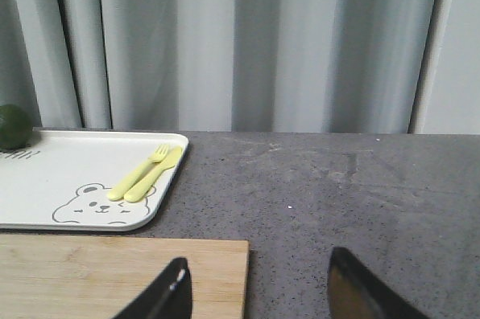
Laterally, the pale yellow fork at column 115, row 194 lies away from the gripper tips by 18.3 cm left.
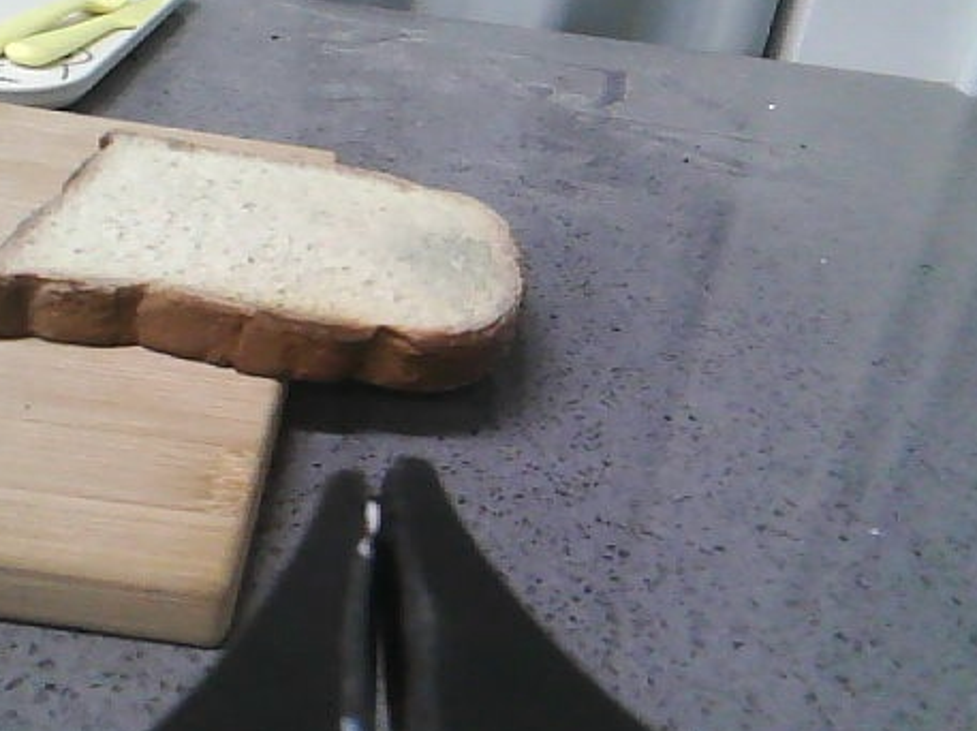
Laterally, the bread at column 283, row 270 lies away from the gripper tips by 2.7 cm left.
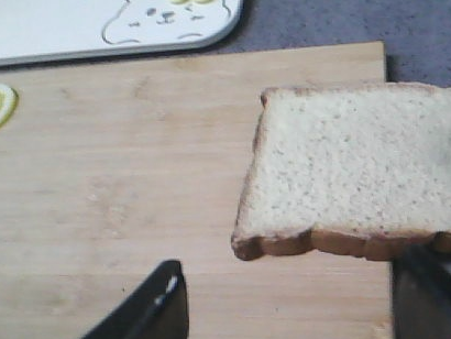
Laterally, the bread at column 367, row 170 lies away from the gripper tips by 3.9 cm right.
